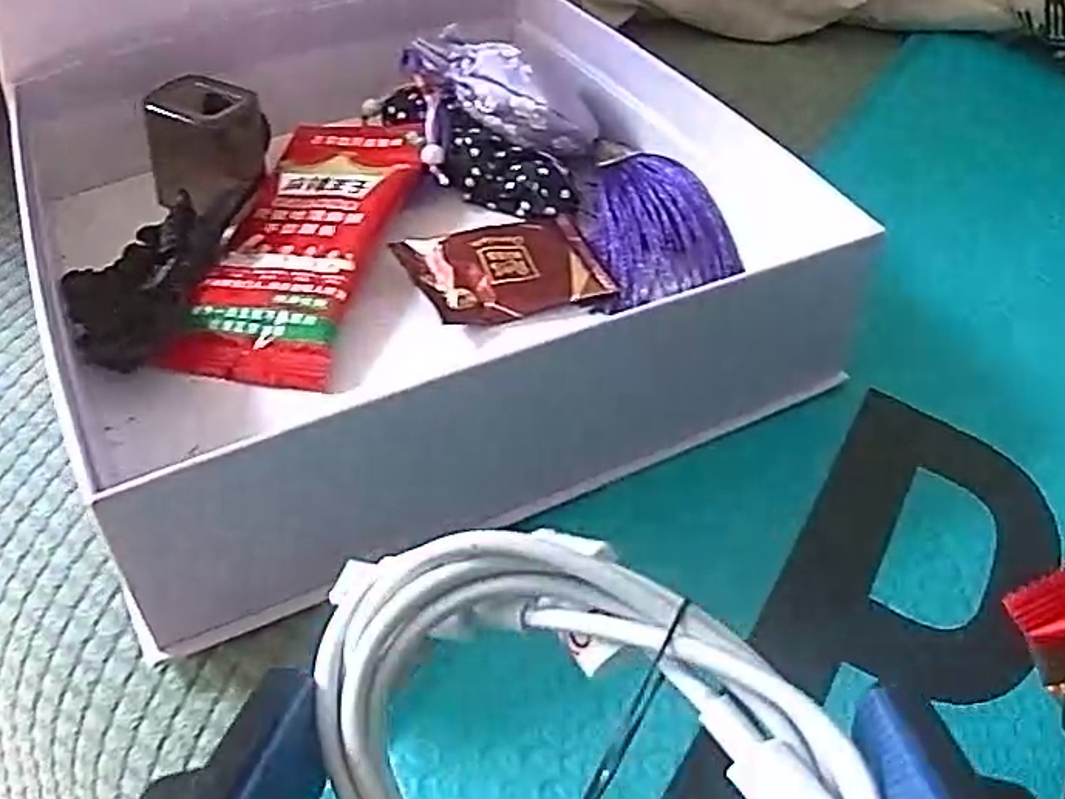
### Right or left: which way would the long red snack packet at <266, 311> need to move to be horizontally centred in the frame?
right

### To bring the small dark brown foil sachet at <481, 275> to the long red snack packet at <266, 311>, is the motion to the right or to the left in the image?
left

